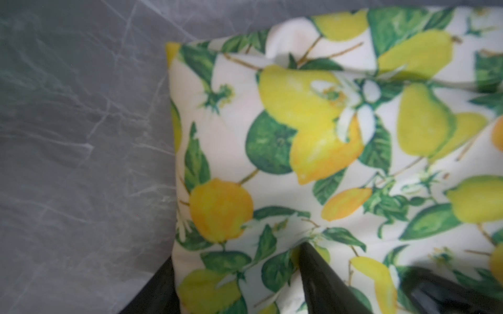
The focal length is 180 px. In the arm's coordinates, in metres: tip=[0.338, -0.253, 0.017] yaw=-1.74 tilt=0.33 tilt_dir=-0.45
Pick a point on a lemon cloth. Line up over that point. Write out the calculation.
Lemon cloth: at (338, 121)
Where the gripper would land: (244, 255)
Offset right in the image ≈ 0.025 m
Offset up in the image ≈ 0.065 m
Image right, in the arm's axes = (cos(yaw), sin(yaw)) = (cos(-1.74), sin(-1.74)) = (-0.168, -0.986)
Image up, in the arm's axes = (-sin(yaw), cos(yaw)) = (0.986, -0.168)
Move = offset right * image right + offset up * image up = 0.025 * (-0.168, -0.986) + 0.065 * (0.986, -0.168) = (0.060, -0.036) m
New position = tip + move = (0.338, -0.253) + (0.060, -0.036) = (0.398, -0.289) m
Distance to move = sqrt(0.060^2 + (-0.036)^2) = 0.070 m
Already lined up (within 0.02 m)? 0.070 >= 0.02, so no
